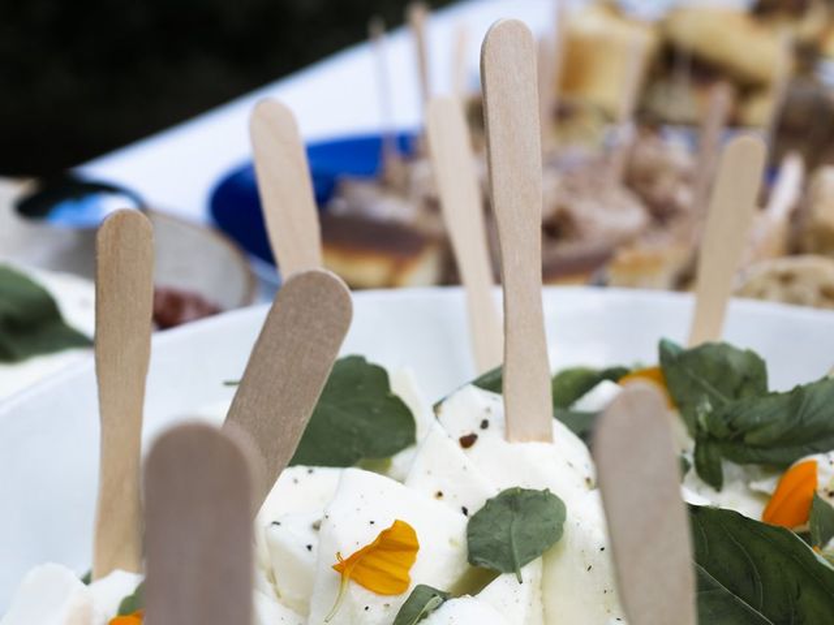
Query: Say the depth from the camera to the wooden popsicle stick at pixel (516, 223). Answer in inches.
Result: 12.4
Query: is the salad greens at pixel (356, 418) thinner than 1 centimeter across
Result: No.
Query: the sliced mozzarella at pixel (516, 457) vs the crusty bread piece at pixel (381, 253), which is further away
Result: crusty bread piece
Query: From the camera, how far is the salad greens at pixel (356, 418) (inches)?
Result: 13.9
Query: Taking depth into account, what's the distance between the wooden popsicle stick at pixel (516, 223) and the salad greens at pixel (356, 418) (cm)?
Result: 6.2
